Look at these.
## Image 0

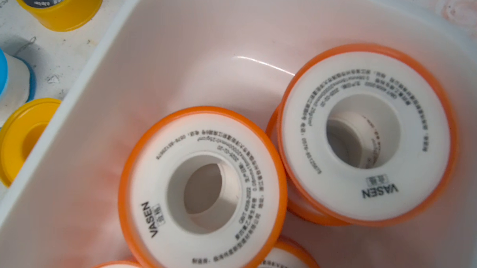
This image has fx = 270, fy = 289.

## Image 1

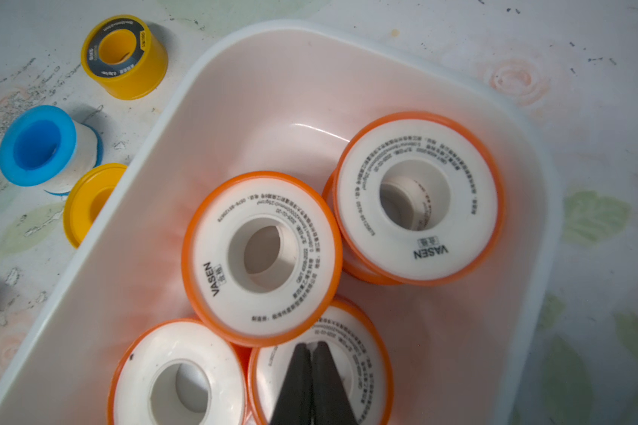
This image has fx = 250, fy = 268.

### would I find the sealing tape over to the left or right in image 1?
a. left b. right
b

